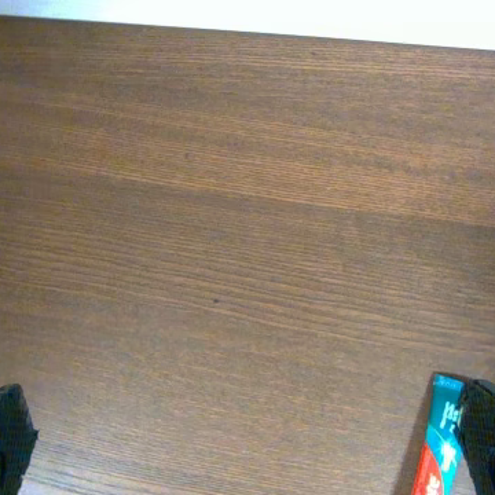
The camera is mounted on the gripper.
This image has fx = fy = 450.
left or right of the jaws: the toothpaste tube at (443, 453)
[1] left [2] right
2
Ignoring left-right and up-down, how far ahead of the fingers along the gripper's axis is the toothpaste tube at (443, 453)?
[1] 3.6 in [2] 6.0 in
2
